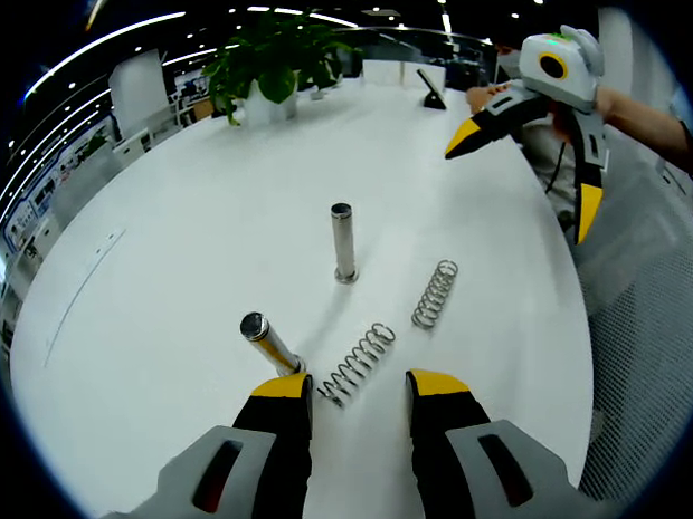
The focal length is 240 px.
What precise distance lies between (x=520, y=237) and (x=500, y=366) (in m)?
0.142

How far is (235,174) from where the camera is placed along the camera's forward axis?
0.993 feet

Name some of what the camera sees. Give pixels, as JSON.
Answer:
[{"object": "potted plant", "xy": [274, 66]}]

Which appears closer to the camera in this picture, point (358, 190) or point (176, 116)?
point (358, 190)

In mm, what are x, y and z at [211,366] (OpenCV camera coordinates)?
(-89, 69, 126)

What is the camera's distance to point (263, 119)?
0.471 metres

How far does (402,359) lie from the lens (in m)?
0.127

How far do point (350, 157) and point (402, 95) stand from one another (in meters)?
0.697

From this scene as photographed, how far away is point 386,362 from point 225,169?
0.357 m

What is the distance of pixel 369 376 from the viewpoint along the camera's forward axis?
0.400 feet

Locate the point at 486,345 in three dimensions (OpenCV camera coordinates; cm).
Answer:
(9.0, 5.5, 12.7)

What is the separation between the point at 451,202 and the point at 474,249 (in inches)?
2.74

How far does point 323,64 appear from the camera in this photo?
406mm

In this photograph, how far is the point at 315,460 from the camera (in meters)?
0.090

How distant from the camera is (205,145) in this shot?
17.66 inches

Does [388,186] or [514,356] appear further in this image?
[388,186]

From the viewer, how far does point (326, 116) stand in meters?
0.491

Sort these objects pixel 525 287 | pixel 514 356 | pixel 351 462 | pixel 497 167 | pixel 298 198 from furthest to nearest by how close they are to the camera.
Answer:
pixel 497 167
pixel 298 198
pixel 525 287
pixel 514 356
pixel 351 462
